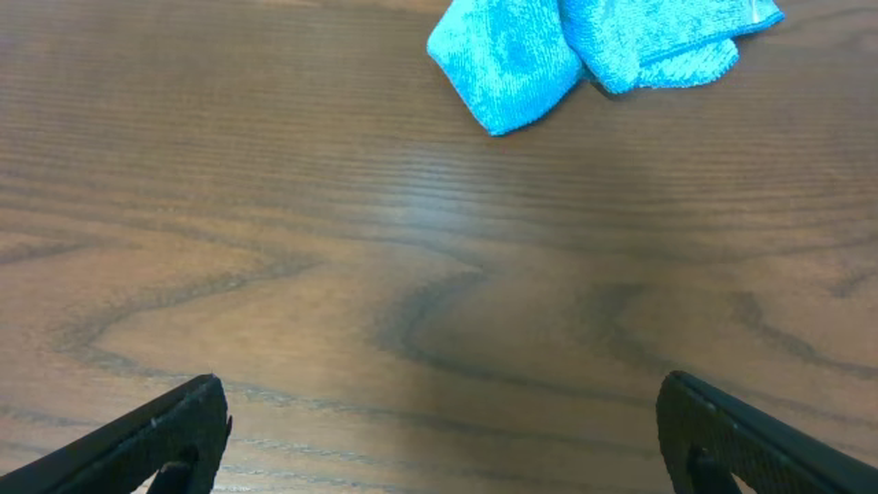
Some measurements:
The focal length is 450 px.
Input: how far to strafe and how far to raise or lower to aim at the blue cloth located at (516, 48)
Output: Right 4.3 cm and up 6.8 cm
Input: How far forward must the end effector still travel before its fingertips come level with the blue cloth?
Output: Roughly 19.0 cm
